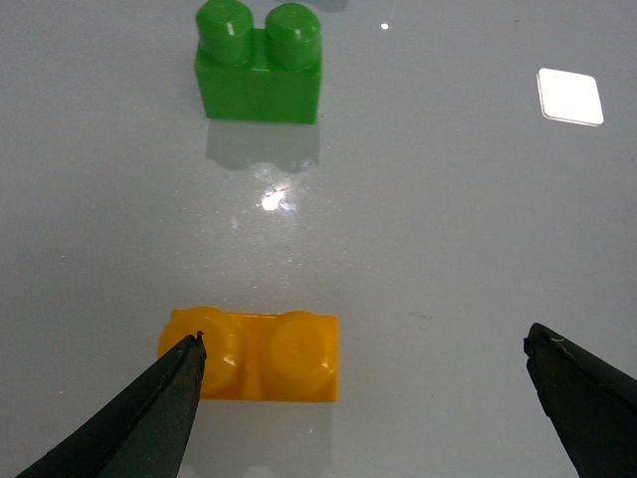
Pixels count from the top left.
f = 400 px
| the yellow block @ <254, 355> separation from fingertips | 4.8cm |
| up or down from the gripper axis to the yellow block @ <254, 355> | down |
